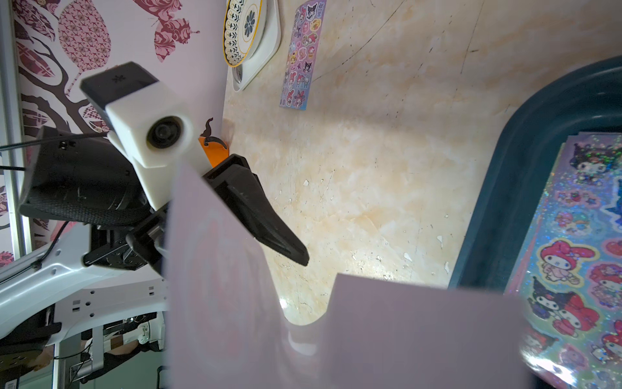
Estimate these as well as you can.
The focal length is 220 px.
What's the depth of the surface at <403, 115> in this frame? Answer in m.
That's 0.27 m.
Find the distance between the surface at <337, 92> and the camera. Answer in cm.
About 34 cm.
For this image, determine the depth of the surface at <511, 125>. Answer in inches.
That's 6 in.
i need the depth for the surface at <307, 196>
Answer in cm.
It's 39 cm away.
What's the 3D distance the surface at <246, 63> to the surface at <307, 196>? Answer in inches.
roughly 15 in
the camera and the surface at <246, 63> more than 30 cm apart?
yes
